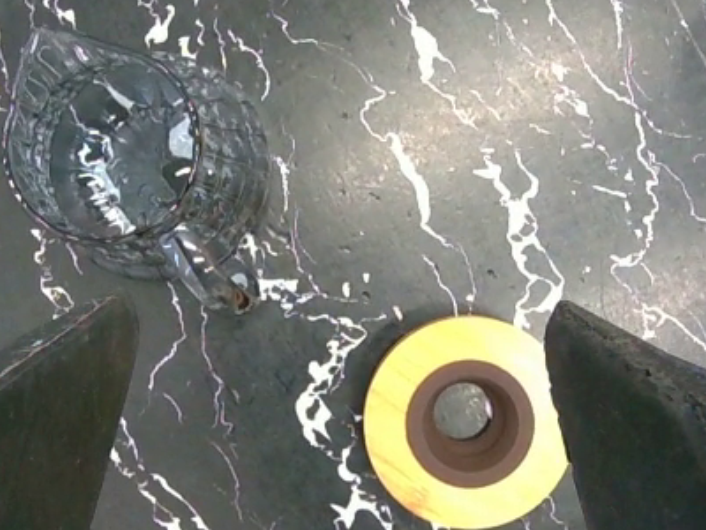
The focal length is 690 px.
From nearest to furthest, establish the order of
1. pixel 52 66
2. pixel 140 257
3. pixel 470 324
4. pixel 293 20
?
pixel 52 66
pixel 140 257
pixel 470 324
pixel 293 20

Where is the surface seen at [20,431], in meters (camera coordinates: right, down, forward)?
(-0.047, 0.024, 0.099)

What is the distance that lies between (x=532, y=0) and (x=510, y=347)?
0.576 feet

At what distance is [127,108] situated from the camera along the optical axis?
0.349 metres

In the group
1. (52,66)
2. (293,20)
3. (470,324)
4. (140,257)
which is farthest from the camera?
(293,20)

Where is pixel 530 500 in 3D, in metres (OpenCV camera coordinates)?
(0.083, 0.110, 0.330)

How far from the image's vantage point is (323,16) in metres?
0.348

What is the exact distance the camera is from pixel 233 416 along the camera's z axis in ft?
1.163

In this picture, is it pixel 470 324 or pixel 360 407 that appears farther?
pixel 360 407

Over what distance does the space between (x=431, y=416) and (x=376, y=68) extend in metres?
0.176

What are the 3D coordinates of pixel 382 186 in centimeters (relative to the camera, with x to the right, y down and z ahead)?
(1.5, -4.0, 35.1)

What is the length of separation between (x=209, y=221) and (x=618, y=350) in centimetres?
21.4

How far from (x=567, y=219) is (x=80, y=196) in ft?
0.796

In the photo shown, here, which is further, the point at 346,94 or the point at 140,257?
the point at 346,94

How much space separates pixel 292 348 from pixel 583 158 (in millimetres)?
177

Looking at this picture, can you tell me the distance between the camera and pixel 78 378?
11.8 cm

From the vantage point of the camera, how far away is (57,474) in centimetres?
11.2

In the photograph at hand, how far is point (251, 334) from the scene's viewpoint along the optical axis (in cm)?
35.3

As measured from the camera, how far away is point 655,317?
0.353m

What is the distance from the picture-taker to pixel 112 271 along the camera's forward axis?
1.085 ft

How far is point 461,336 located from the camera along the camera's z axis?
32.7 cm

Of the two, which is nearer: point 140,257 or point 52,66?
point 52,66

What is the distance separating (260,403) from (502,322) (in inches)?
5.01
